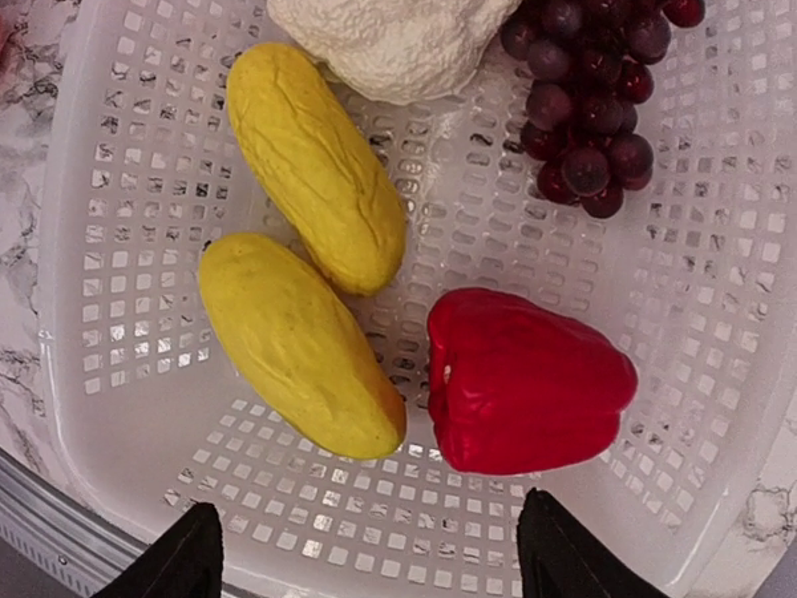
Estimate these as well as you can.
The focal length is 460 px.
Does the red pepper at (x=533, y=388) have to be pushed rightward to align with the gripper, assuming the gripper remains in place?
Nope
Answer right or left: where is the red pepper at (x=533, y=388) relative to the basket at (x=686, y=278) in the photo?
Left
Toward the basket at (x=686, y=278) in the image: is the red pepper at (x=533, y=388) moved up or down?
Up
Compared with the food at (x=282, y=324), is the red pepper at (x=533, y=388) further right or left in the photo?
Right
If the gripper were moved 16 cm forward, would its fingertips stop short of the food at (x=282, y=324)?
Nope
